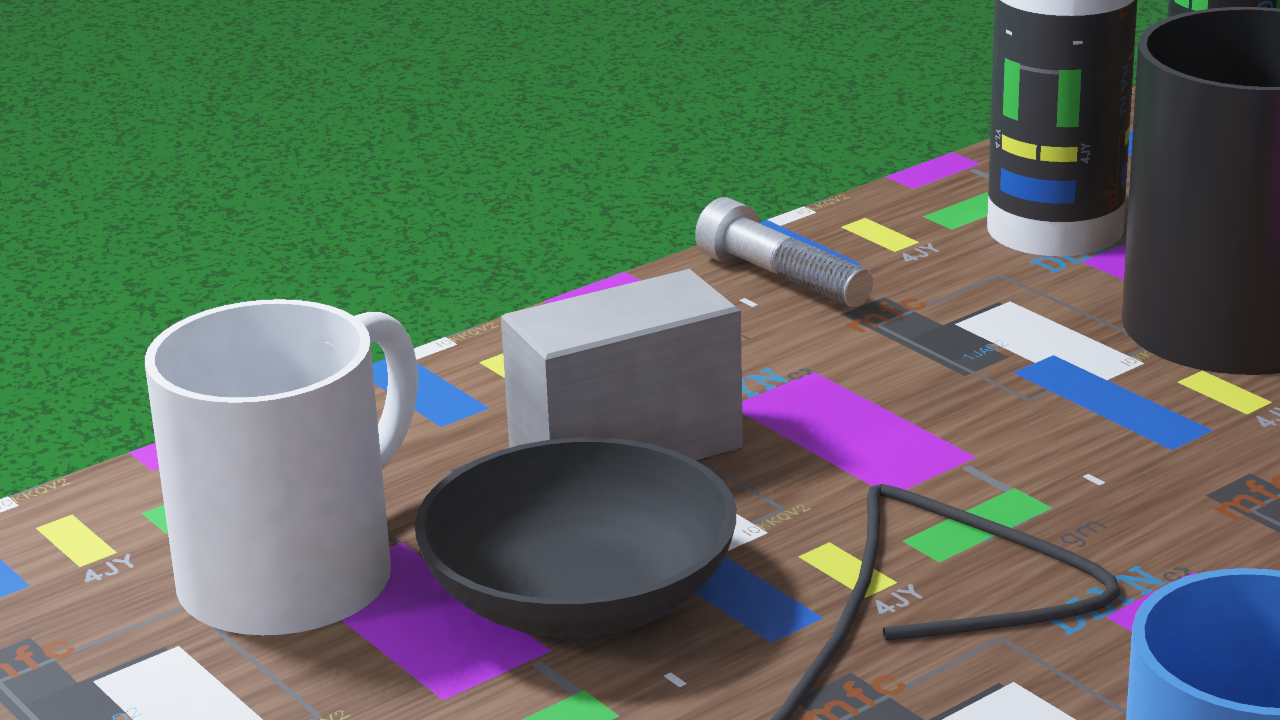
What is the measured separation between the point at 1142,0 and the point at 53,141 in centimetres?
131.7

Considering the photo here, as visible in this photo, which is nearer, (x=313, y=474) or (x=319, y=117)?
(x=313, y=474)

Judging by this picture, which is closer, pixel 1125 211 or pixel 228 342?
pixel 228 342

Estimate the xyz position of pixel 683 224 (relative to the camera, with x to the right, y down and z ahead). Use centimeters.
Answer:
(4.4, -13.7, 259.0)

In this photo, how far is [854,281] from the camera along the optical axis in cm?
96.8

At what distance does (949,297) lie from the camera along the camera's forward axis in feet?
3.249

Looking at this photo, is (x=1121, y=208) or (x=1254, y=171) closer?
(x=1254, y=171)

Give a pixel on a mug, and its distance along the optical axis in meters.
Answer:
(278, 460), 0.768 meters

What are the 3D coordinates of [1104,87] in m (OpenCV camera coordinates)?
(0.180, -0.106, 0.990)

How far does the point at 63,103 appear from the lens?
2946mm

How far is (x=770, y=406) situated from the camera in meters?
0.917

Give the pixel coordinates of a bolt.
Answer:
(778,253)

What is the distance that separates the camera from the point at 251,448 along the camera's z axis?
0.765m

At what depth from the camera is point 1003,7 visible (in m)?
0.990

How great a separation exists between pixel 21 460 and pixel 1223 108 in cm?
151.9

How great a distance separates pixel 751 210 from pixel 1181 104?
194 mm

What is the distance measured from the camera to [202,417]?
76.3 cm

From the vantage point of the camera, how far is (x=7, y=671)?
2.568 ft

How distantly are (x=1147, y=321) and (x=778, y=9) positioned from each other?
2.246m
